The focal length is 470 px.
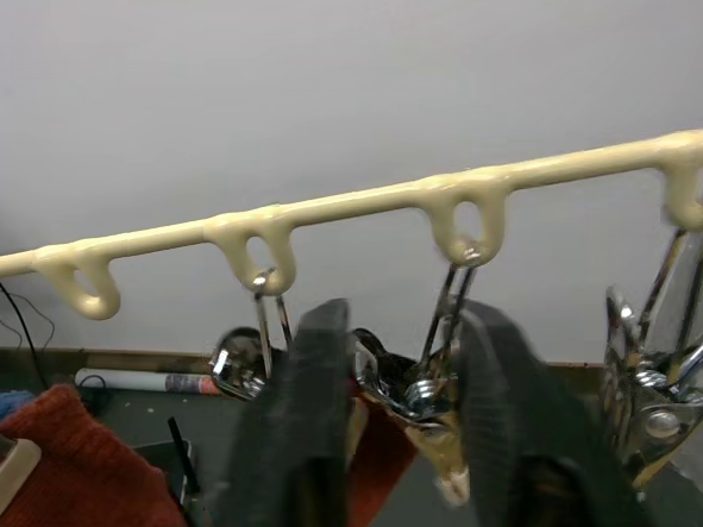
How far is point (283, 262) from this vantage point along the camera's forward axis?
0.11 m

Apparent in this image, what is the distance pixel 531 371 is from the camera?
0.244 feet

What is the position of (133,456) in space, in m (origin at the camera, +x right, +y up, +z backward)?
(-0.079, -0.070, -0.169)

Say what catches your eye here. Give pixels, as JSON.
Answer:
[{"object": "metal clip", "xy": [414, 395]}]

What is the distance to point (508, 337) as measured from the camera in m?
0.08

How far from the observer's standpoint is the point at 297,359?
75 millimetres

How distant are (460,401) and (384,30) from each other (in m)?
0.74

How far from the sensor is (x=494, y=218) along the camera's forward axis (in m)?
0.10

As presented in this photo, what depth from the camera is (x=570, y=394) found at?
0.231ft

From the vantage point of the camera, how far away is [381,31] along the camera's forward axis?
71.5cm

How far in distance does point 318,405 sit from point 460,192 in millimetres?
55

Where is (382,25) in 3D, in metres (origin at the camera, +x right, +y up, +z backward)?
(0.048, 0.368, -0.711)

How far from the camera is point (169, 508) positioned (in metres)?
0.18

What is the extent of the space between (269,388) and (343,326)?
0.02 meters
